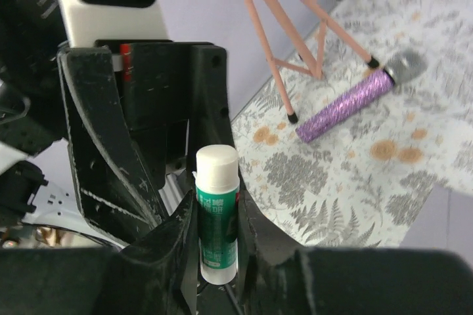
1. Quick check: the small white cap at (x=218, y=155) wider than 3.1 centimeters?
No.
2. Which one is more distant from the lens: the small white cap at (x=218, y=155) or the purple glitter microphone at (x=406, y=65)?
The purple glitter microphone.
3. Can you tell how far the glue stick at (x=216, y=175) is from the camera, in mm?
Around 115 millimeters.
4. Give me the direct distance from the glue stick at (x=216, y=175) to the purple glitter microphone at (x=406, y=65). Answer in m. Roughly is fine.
Around 0.50 meters.
